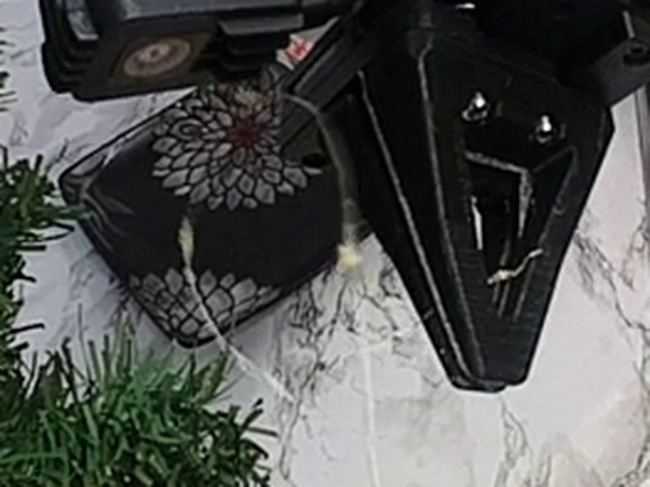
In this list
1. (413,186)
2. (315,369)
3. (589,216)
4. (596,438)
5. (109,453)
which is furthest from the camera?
(589,216)

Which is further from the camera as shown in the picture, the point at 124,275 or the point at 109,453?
the point at 124,275

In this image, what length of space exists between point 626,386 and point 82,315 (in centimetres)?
33.8

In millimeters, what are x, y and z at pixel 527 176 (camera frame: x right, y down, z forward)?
(51, -16, 207)

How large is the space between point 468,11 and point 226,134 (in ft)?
1.38

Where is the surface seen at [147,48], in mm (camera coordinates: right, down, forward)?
(-37, -40, 168)

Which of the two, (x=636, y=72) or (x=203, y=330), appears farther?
(x=203, y=330)

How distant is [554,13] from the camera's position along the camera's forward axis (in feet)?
0.62

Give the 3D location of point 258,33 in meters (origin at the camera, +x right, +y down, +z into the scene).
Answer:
(-0.014, -0.044, 0.173)

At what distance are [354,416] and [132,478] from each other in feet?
0.75

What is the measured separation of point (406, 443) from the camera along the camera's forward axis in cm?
45.0

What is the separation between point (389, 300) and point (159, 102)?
0.861 ft

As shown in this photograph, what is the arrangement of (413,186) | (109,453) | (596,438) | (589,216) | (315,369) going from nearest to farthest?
(413,186) → (109,453) → (596,438) → (315,369) → (589,216)

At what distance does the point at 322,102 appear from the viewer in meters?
0.22

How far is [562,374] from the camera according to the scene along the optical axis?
0.46 m

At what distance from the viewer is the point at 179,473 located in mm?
238

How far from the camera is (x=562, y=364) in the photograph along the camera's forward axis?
0.46 meters

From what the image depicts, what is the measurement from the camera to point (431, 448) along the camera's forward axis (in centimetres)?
44.6

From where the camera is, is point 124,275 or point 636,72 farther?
point 124,275

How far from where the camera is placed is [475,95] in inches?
7.44

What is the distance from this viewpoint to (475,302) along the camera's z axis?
0.606 ft

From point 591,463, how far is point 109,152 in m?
0.39

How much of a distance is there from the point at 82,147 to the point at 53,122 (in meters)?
0.05
